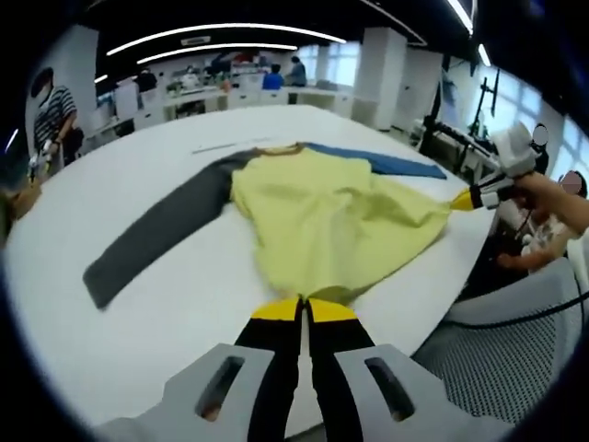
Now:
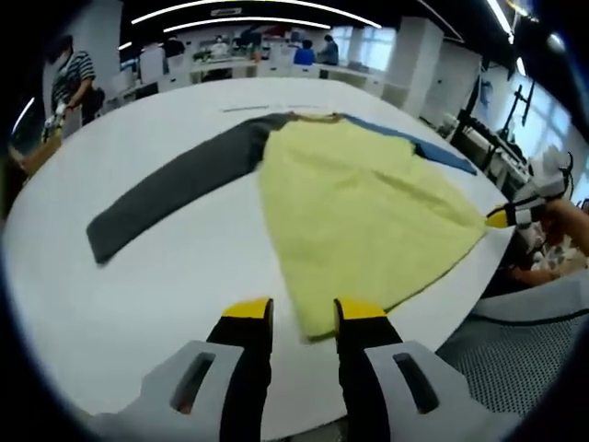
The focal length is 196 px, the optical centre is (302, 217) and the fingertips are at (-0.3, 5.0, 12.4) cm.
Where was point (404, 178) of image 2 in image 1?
[366, 196]
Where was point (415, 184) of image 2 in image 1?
[377, 200]
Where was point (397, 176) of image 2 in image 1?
[359, 195]
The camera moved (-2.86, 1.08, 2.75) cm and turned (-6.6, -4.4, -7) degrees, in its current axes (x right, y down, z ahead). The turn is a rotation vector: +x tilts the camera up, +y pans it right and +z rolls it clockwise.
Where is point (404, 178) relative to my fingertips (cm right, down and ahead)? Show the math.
Same point in image 1: (366, 196)
Lens distortion: too large to triangulate
Depth ≈ 28.3 cm
Right of the camera ≈ 16.7 cm
Down from the camera ≈ -6.4 cm
Offset = (right, down, depth) - fingertips = (16.7, -6.4, 28.3) - (-0.3, 5.0, 12.4) = (17.0, -11.4, 15.9) cm
Is that point where the fingertips would close? no
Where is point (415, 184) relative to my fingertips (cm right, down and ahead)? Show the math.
Same point in image 1: (377, 200)
Lens distortion: too large to triangulate
Depth ≈ 27.4 cm
Right of the camera ≈ 18.3 cm
Down from the camera ≈ -5.3 cm
Offset = (right, down, depth) - fingertips = (18.3, -5.3, 27.4) - (-0.3, 5.0, 12.4) = (18.6, -10.3, 15.0) cm
Is that point where the fingertips would close? no
